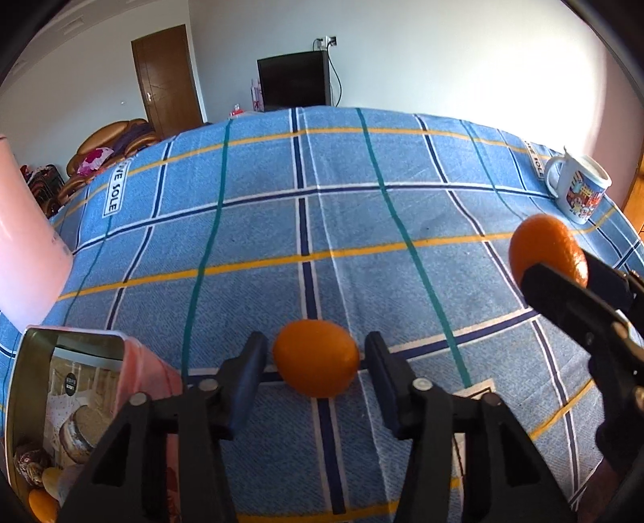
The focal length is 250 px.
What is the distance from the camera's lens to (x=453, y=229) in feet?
0.607

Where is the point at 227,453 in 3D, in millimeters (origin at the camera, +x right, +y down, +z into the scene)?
(-43, 87, 91)

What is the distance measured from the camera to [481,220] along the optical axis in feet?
0.633

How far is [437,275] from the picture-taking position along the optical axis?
0.510 feet

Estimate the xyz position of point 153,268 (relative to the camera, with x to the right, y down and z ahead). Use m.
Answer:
(-0.135, -0.006, 0.174)

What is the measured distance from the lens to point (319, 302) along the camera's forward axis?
0.479 feet

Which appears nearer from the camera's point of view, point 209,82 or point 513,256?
point 513,256

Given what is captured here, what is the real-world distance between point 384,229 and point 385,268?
0.041m

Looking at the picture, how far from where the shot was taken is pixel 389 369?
85 millimetres

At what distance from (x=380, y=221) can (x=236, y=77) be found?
2960mm

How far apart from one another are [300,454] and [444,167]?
29.2 centimetres

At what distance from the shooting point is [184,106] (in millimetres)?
2867

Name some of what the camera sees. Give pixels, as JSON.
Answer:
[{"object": "tin", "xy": [24, 402]}, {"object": "orange fruit", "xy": [40, 505]}]

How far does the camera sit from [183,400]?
6.3 cm

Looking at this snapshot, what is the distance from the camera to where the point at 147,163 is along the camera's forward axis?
0.225 metres

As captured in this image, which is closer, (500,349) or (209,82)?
(500,349)

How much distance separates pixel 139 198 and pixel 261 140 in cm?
15.5

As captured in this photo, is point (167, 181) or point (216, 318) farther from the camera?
point (167, 181)
